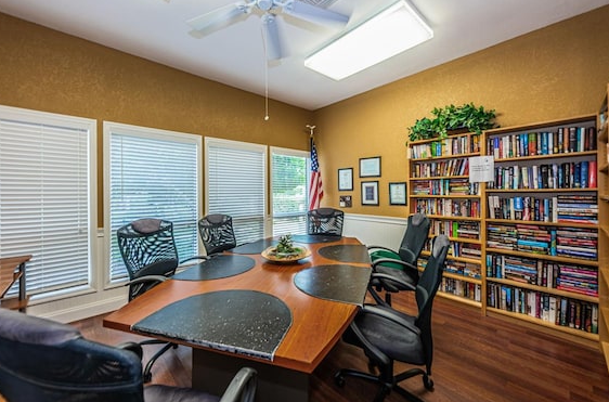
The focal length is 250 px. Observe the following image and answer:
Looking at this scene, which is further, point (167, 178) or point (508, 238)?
point (167, 178)

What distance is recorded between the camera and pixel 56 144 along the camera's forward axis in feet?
7.85

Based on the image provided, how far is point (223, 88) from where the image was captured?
3.60 m

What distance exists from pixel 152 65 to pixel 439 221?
405cm

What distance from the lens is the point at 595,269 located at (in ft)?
7.35

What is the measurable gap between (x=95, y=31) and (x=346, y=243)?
334 cm

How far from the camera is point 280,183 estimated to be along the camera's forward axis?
4.39 metres

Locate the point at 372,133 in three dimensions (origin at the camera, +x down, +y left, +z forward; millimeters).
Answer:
(-1077, -1071, 4004)

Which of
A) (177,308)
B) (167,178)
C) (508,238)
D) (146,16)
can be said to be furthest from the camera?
(167,178)

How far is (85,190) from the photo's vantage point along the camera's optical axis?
2.57 meters

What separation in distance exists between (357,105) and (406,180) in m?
1.55

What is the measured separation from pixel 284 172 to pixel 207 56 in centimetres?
212

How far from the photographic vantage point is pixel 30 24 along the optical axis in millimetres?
2237

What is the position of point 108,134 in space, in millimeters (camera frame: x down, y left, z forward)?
(-736, 2166, 2680)

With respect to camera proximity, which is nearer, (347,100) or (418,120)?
(418,120)

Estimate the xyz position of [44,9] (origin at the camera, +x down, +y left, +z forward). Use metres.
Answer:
(-1.68, 2.27, 2.08)

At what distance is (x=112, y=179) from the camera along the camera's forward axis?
8.95 feet

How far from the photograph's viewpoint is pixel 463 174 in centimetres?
294

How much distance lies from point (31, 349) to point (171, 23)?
2.75m

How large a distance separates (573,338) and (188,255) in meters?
4.09

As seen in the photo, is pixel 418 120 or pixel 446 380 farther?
pixel 418 120

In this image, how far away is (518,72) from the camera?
106 inches

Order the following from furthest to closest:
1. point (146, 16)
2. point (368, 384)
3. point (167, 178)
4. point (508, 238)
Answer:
point (167, 178), point (508, 238), point (146, 16), point (368, 384)
